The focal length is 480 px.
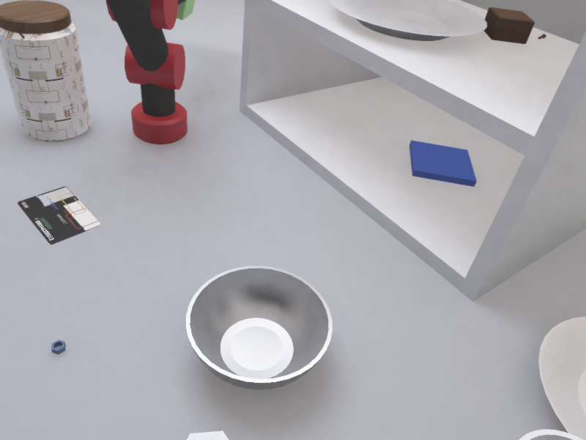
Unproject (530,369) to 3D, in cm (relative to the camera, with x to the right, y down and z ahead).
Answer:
(21.4, 13.4, 42.9)

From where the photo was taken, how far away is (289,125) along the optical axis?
694mm

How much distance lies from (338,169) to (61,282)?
349 millimetres

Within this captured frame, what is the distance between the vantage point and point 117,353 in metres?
0.393

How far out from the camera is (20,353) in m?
0.383

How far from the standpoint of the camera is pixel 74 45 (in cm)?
57.7

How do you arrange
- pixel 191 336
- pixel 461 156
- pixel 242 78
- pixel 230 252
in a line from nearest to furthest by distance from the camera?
pixel 191 336 < pixel 230 252 < pixel 461 156 < pixel 242 78

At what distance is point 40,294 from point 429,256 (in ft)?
1.267

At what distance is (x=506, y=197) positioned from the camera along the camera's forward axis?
419 millimetres

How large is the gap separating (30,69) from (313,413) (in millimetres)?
493

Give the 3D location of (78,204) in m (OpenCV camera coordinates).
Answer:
(-0.238, -0.017, 0.530)

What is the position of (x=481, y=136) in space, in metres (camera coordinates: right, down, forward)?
(0.292, -0.129, 0.739)

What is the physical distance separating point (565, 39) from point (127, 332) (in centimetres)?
63.1

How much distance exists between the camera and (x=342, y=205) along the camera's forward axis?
23.14 inches

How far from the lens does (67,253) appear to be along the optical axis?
47.3cm

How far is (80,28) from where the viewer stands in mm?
943

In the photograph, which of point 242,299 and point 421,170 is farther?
point 421,170

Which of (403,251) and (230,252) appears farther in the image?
(403,251)

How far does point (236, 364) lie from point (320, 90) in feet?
1.766

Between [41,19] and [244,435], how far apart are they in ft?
1.611

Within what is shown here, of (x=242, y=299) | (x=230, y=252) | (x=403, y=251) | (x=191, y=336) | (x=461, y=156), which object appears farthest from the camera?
(x=461, y=156)

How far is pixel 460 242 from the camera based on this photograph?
53.0 centimetres

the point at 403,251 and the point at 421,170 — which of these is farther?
the point at 421,170
